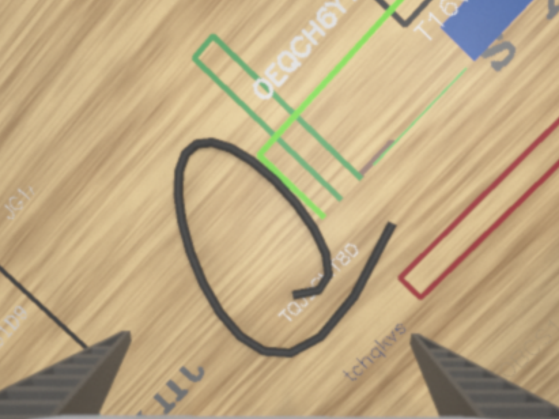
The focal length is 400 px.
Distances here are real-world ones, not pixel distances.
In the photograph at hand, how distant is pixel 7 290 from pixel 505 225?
320 millimetres

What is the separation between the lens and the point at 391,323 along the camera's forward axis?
243 mm

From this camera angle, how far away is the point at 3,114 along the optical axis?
26.1 centimetres

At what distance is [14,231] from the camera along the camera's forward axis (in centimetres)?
26.0

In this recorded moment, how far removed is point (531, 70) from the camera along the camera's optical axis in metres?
0.240

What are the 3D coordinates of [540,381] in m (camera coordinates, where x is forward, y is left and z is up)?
(0.236, -0.163, -0.108)

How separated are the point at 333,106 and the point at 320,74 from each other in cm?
2.1

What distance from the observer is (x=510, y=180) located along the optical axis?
239mm

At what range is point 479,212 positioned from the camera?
0.789ft

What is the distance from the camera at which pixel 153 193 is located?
0.834 feet

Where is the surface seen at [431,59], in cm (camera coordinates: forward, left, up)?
(24.4, -8.9, 8.6)

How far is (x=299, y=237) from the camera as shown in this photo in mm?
248

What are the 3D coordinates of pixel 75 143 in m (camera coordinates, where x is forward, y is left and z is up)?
(0.258, 0.129, 0.040)

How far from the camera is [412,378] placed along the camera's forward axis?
9.51 inches
